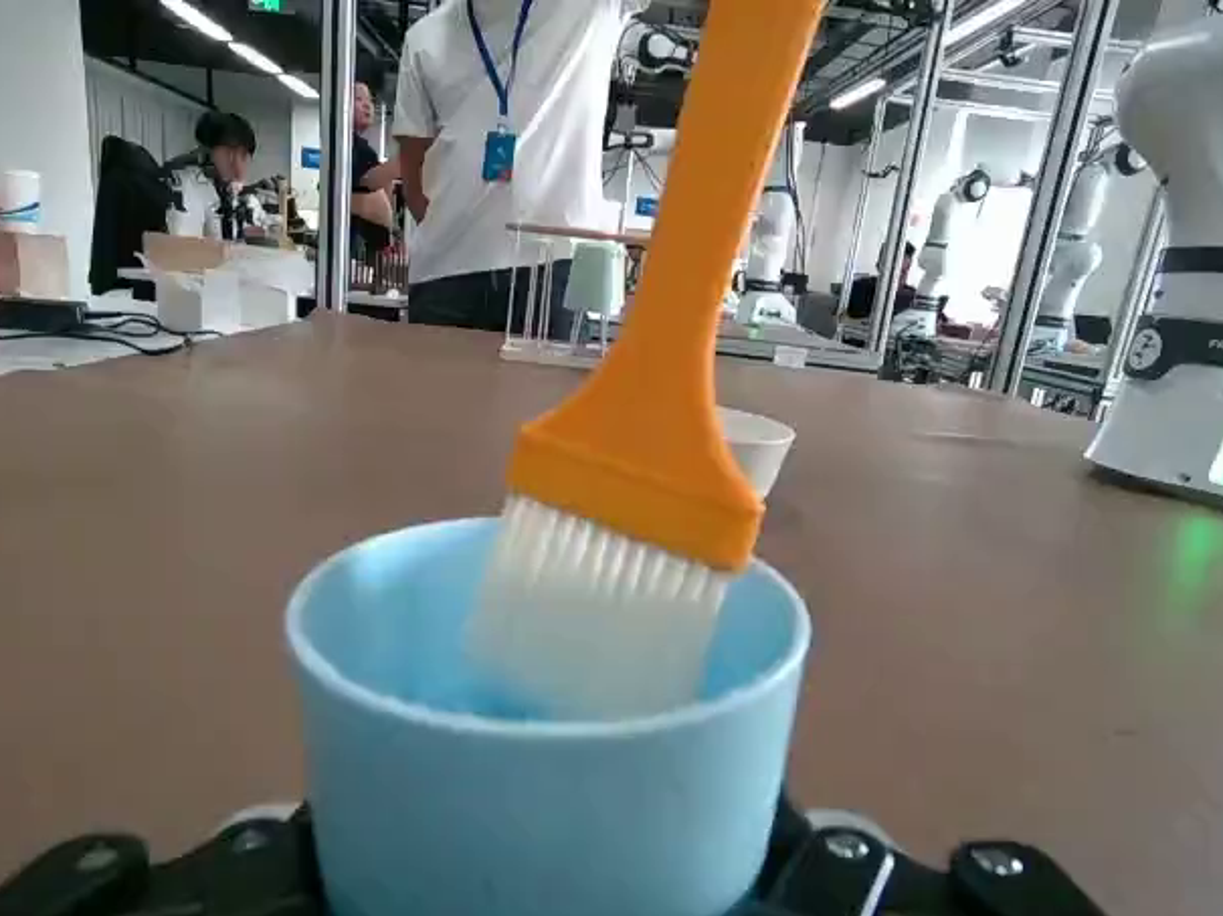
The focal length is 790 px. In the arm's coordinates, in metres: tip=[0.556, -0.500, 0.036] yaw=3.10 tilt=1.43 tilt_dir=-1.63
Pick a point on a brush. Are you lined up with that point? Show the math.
Brush: pixel (655, 362)
Where the gripper would land if lowered straight down: (548, 914)
Offset right in the image ~ 0.008 m
Offset up in the image ~ -0.026 m, after correcting for the viewing angle (in raw pixels, the point is above the landing spot)
Image right, in the arm's axes = (cos(yaw), sin(yaw)) = (cos(3.10), sin(3.10)) = (-0.999, 0.042)
Image up, in the arm's axes = (-sin(yaw), cos(yaw)) = (-0.042, -0.999)
Move = offset right * image right + offset up * image up = 0.008 * (-0.999, 0.042) + (-0.026) * (-0.042, -0.999) = (-0.007, 0.026) m
Goal = tip + move = (0.556, -0.500) + (-0.007, 0.026) = (0.549, -0.474) m
Length of the move = sqrt((-0.007)**2 + 0.026**2) = 0.027 m
Lined up (within 0.02 m)? 0.027 >= 0.02, so no
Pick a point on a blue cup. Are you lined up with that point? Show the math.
Blue cup: pixel (544, 787)
Where the gripper would land if lowered straight down: (548, 914)
Offset right in the image ~ -0.001 m
Offset up in the image ~ -0.072 m, after correcting for the viewing angle (in raw pixels, the point is above the landing spot)
Image right, in the arm's axes = (cos(yaw), sin(yaw)) = (cos(3.10), sin(3.10)) = (-0.999, 0.042)
Image up, in the arm's axes = (-sin(yaw), cos(yaw)) = (-0.042, -0.999)
Move = offset right * image right + offset up * image up = -0.001 * (-0.999, 0.042) + (-0.072) * (-0.042, -0.999) = (0.004, 0.072) m
Goal = tip + move = (0.556, -0.500) + (0.004, 0.072) = (0.560, -0.428) m
Length of the move = sqrt(0.004**2 + 0.072**2) = 0.072 m
Lined up (within 0.02 m)? 0.072 >= 0.02, so no
